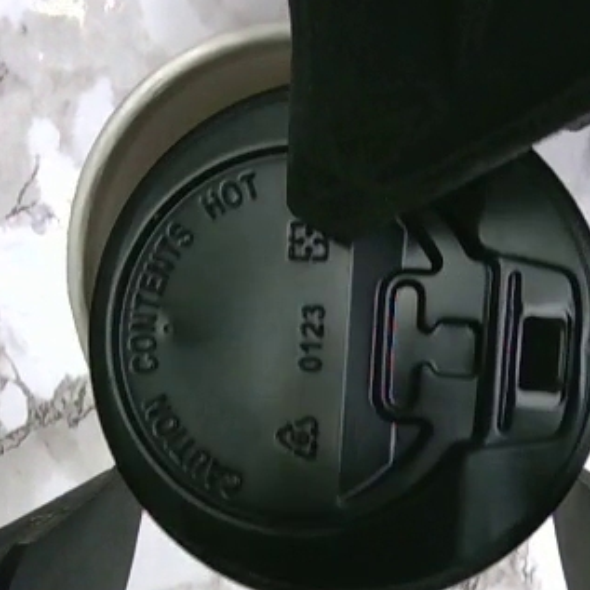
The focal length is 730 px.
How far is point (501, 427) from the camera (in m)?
0.11
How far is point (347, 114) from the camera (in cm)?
9.4
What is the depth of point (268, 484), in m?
0.11
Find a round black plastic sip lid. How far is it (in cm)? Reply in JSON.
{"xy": [257, 421], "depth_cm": 11.2}
